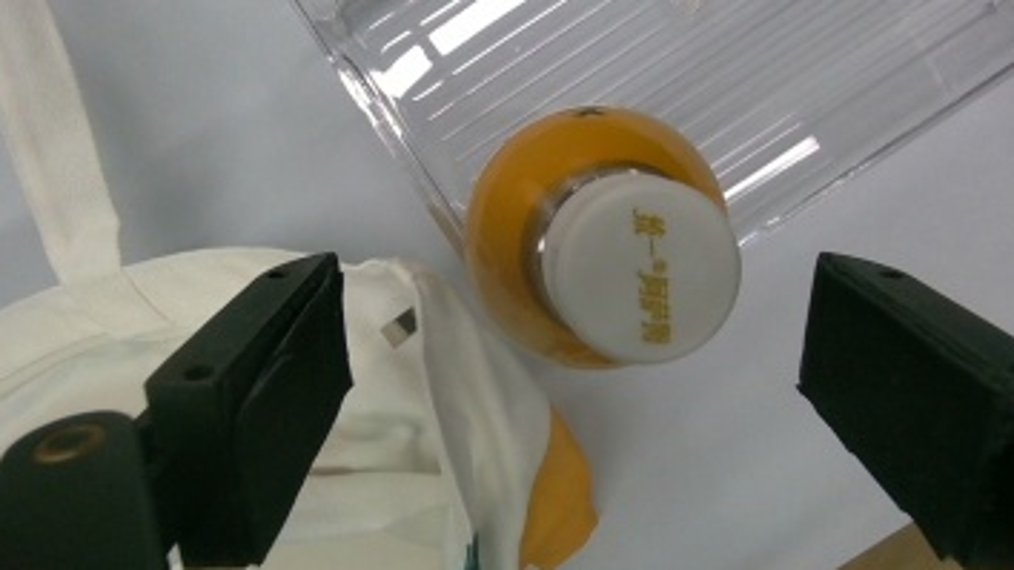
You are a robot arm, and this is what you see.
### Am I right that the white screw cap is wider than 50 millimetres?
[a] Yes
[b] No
b

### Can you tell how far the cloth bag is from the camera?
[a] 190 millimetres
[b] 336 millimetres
a

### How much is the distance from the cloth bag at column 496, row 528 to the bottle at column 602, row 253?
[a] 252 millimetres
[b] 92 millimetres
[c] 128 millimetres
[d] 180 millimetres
c

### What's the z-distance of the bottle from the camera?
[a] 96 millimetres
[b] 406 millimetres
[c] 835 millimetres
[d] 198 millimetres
a

